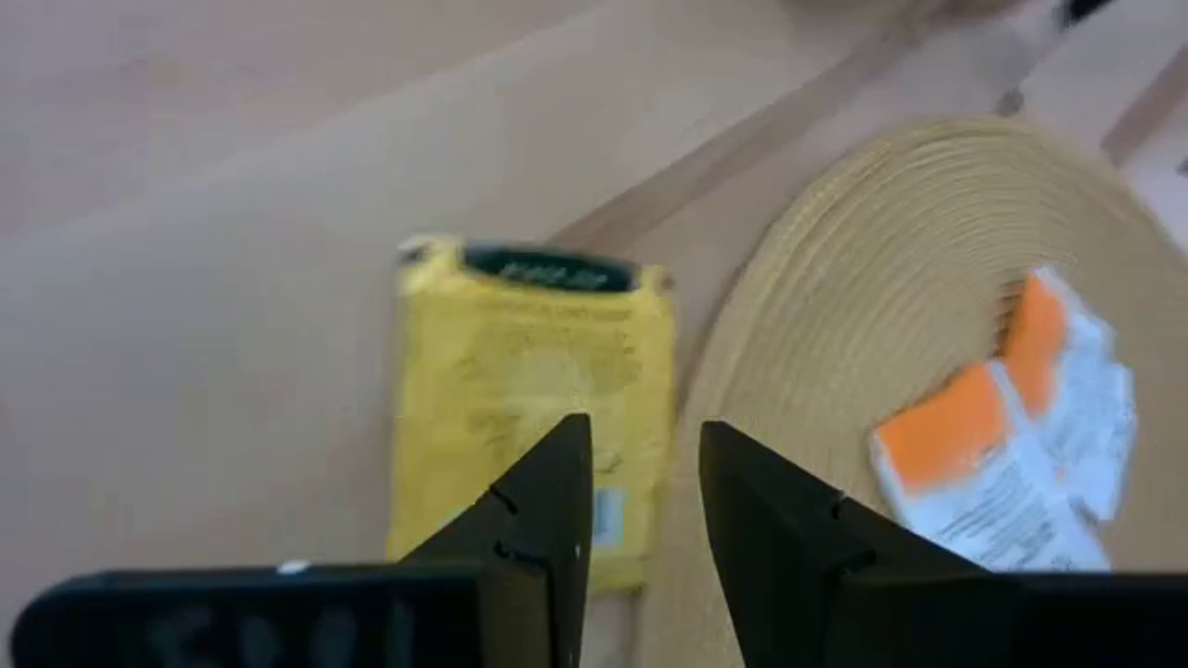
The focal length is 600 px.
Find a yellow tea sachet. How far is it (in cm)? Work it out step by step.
Location: (535, 412)
Endpoints: (393, 410), (673, 424)
Span in pixels = √((673 − 393)² + (424 − 410)²) = 280 px
Real span ≈ 6.4 cm
Distance from the camera = focal length × real span ÷ span in pixels = 600 × 6.4 ÷ 280 = 13.7 cm
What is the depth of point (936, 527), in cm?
17.7
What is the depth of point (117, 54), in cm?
10.7
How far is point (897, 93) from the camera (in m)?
0.206
